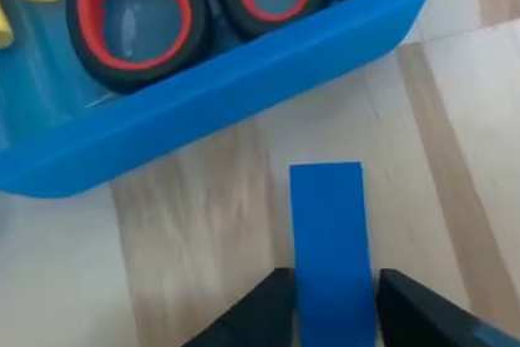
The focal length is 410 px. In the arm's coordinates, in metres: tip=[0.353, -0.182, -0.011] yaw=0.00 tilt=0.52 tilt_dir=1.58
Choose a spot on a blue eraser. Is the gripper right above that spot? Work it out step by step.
Blue eraser: at (331, 244)
Spot straight below the gripper: (335, 287)
Offset right in the picture ≈ -0.002 m
Offset up in the picture ≈ 0.011 m
Picture right, in the arm's axes = (cos(yaw), sin(yaw)) = (cos(0.00), sin(0.00)) = (1.000, 0.000)
Picture up, in the arm's axes = (-sin(yaw), cos(yaw)) = (0.000, 1.000)
Move = offset right * picture right + offset up * picture up = -0.002 * (1.000, 0.000) + 0.011 * (0.000, 1.000) = (-0.002, 0.011) m
Goal = tip + move = (0.353, -0.182) + (-0.002, 0.011) = (0.351, -0.171) m
Distance to move = sqrt((-0.002)^2 + 0.011^2) = 0.011 m
Lined up (within 0.02 m)? 0.011 < 0.02, so yes
